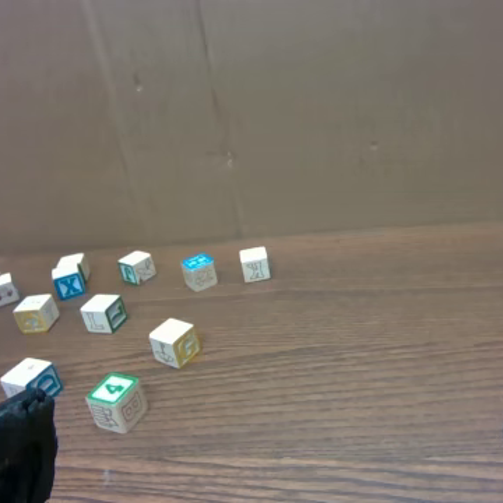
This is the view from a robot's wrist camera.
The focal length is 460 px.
Prompt: gripper left or right of the white block seen at (175,341)?
Response: right

Prompt: The white teal-sided wooden cube seen at (116,398) fixed: must the gripper move left to align with it? True or false?
Response: true

